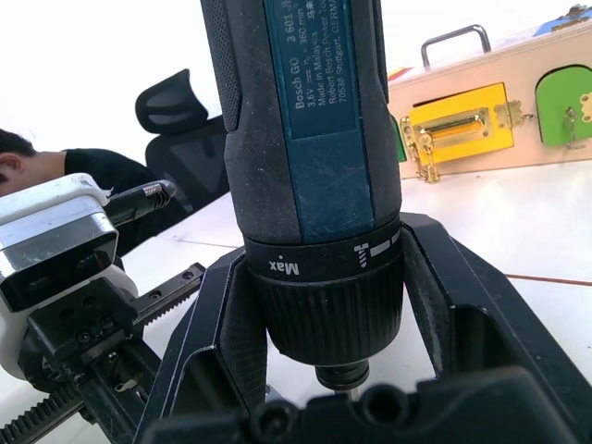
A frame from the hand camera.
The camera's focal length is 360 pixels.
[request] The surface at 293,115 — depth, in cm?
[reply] 6.5 centimeters
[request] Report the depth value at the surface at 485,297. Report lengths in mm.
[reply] 61 millimeters
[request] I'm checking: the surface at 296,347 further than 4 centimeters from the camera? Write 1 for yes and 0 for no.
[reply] 1
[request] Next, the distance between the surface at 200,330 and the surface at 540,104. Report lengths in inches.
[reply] 14.8 inches
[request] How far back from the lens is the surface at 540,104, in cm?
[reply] 32.6 centimeters
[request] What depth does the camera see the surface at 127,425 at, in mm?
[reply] 127 millimeters
